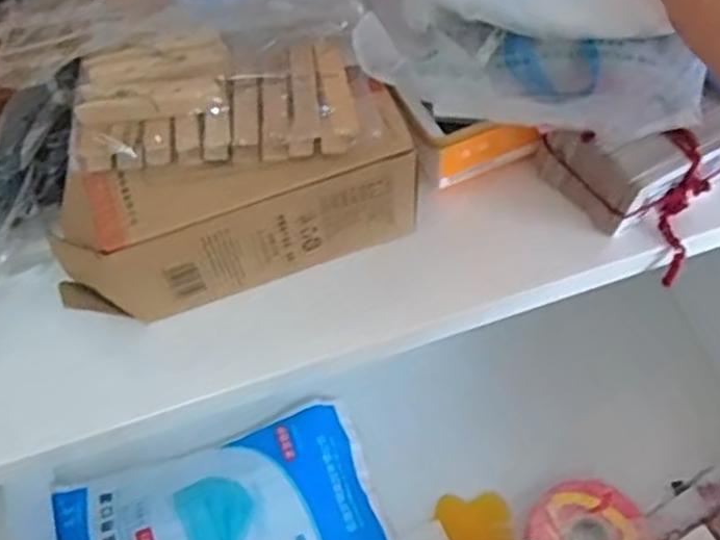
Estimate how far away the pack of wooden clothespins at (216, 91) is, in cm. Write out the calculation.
Edges: (74, 108), (351, 89)
Physical size: about 14.1 cm
Apparent size = sqrt((351 - 74)^2 + (108 - 89)^2) = 278 px
Focal length: about 790 px
Depth = focal length * physical size / apparent size = 790 * 14.1 / 278 = 40.1 cm
